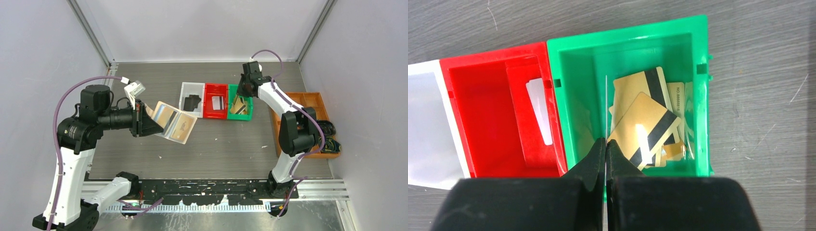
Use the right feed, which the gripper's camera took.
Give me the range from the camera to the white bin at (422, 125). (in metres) about 0.282 m
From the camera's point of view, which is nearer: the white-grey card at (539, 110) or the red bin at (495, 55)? the red bin
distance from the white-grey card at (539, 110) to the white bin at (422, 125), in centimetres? about 16.7 cm
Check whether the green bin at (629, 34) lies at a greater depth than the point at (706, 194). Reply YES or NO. YES
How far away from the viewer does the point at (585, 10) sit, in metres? about 0.228 m
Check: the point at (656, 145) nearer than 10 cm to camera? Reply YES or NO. NO
